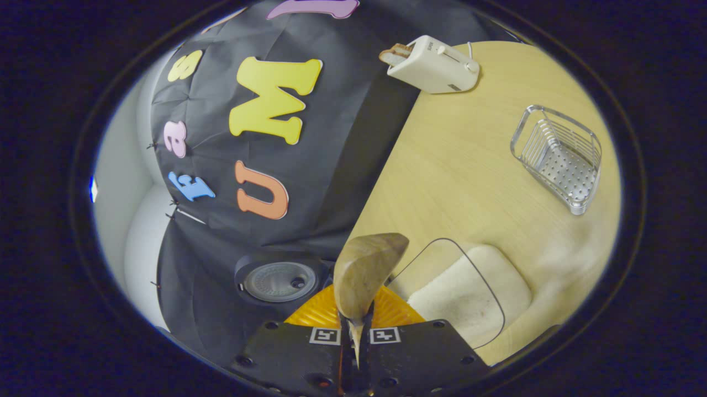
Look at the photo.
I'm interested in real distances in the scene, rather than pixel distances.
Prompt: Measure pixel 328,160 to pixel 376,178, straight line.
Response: 21.9 centimeters

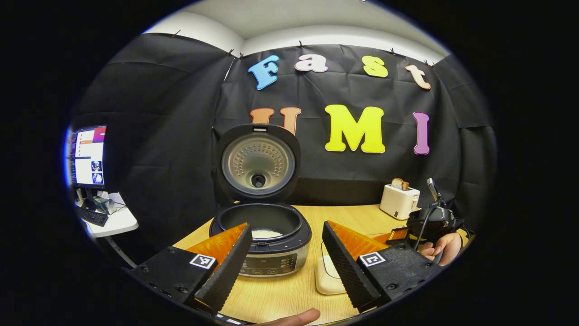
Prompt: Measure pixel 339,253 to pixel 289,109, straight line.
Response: 79.7 centimeters

